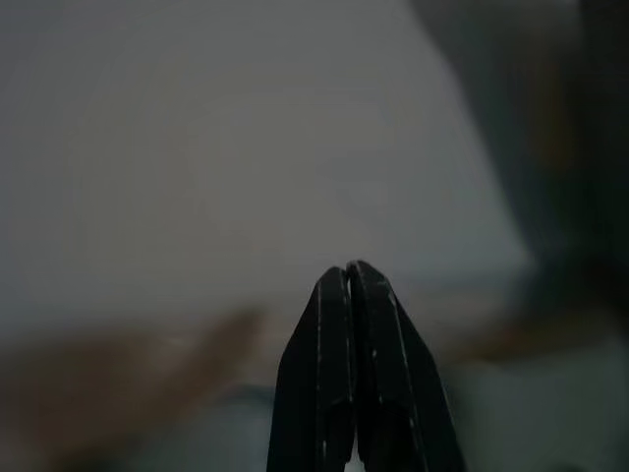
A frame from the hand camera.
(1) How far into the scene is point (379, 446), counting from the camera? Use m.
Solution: ~0.069 m.
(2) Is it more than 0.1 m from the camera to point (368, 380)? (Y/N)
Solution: N.
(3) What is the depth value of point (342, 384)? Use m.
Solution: ~0.069 m.
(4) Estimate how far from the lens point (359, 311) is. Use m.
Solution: ~0.087 m.
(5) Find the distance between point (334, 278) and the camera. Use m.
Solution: ~0.094 m.
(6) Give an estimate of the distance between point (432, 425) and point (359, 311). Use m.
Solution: ~0.028 m.
